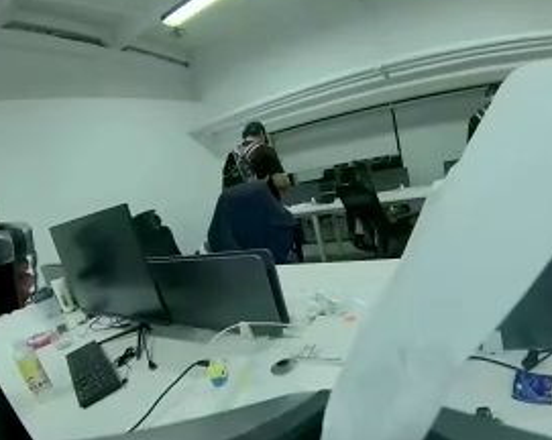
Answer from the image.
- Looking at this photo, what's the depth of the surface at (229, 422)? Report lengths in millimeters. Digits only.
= 76
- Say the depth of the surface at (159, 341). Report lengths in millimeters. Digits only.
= 1009
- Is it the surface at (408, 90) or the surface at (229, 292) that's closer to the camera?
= surface at (229, 292)
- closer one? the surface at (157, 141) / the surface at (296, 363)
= surface at (296, 363)
